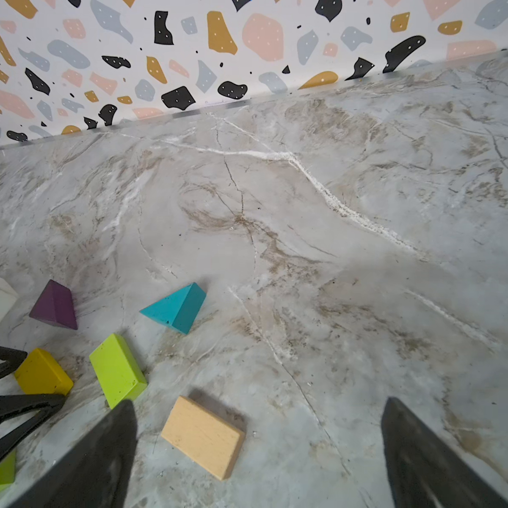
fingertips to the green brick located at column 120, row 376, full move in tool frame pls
left: 0.124 m, down: 0.115 m and forward: 0.115 m
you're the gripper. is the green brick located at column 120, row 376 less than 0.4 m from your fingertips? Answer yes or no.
yes
